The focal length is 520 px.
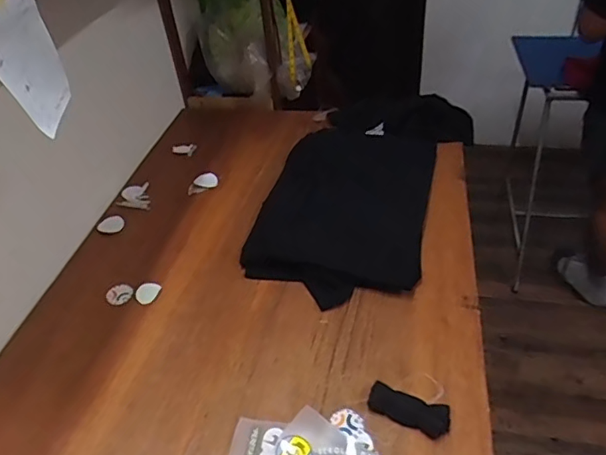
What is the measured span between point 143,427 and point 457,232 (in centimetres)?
77.7

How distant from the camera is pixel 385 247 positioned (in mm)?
1094

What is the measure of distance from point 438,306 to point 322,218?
1.037 ft

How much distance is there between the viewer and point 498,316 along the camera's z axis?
1.97 metres

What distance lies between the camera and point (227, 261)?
1157mm

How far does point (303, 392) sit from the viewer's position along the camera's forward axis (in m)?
0.90

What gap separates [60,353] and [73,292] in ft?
0.51

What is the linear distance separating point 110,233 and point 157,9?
724 millimetres

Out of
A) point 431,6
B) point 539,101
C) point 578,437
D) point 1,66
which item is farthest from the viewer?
point 431,6

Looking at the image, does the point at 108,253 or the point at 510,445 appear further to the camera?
the point at 510,445

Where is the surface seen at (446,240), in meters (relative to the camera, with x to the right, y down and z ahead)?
(0.327, 0.030, 1.191)

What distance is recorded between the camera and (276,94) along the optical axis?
65.93 inches

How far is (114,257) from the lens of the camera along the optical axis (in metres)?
1.19

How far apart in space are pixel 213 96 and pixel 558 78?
1118mm

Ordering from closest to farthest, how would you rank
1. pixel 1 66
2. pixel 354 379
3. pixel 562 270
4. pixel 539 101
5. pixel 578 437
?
1. pixel 1 66
2. pixel 354 379
3. pixel 578 437
4. pixel 539 101
5. pixel 562 270

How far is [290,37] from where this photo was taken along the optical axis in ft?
5.14

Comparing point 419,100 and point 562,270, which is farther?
point 562,270

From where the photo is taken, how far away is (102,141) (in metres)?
1.50

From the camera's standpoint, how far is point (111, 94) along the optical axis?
1529 millimetres

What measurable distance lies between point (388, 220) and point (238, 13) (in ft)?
2.93

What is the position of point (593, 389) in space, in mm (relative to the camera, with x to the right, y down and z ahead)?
(991, 553, 1782)

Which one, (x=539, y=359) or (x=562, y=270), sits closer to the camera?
(x=539, y=359)

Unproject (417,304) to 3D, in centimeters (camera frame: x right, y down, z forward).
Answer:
(22.4, 15.1, 102.4)
